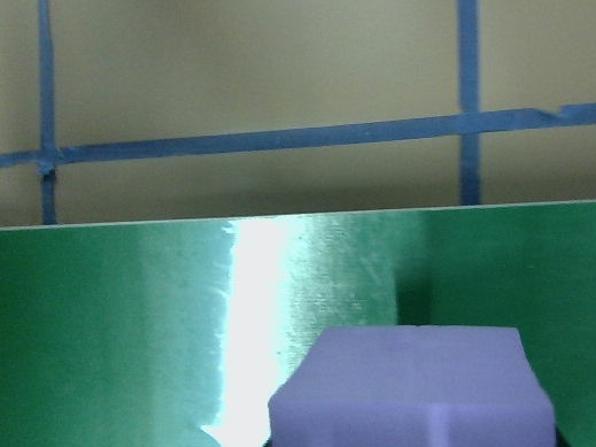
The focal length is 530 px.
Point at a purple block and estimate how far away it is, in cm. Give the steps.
Location: (394, 415)
Endpoints: (270, 416), (552, 416)
Size in the image = 552 - 270 = 282 px
Physical size: about 6.3 cm
Distance = focal length * physical size / size in the image = 530 * 6.3 / 282 = 11.8 cm
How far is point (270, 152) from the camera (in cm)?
29.8
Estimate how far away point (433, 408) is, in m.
0.117
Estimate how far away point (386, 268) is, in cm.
22.0
